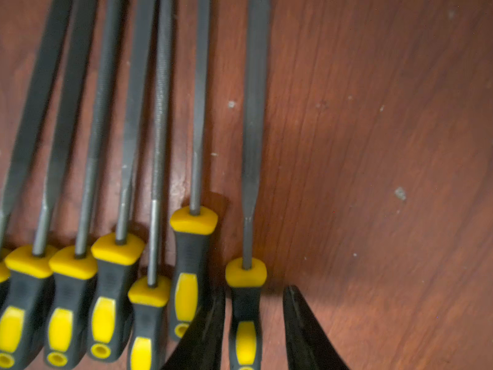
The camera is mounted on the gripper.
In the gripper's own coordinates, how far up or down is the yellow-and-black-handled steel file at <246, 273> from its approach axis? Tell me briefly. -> It's 1.9 cm up.
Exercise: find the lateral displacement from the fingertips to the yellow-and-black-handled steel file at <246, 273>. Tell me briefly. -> That's 0.5 cm left.
